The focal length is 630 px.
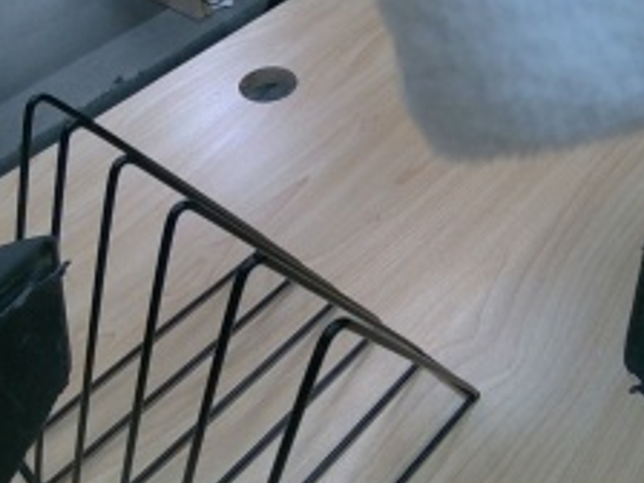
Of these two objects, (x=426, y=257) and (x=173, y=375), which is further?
(x=426, y=257)

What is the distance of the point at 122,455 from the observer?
1.051 ft

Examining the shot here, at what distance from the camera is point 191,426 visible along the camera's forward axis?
0.329 m

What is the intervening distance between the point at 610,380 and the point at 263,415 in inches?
7.15

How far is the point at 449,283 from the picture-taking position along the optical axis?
38.0 centimetres

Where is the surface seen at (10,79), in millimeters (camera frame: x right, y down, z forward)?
(-828, -431, 1588)

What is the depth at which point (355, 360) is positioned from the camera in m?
0.348

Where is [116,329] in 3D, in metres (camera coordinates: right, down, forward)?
(-0.125, 0.053, 0.371)

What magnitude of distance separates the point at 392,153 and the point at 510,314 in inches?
5.93

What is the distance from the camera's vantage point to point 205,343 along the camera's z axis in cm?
36.5

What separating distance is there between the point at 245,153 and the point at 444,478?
0.266 metres

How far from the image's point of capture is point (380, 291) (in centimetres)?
37.8

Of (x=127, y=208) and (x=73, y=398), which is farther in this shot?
(x=127, y=208)

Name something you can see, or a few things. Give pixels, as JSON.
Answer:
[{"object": "rack", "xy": [217, 355]}]

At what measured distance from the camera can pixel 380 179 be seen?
0.438 metres

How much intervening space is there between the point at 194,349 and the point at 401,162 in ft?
0.646

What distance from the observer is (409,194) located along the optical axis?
42.8cm

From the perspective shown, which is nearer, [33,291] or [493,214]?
[33,291]
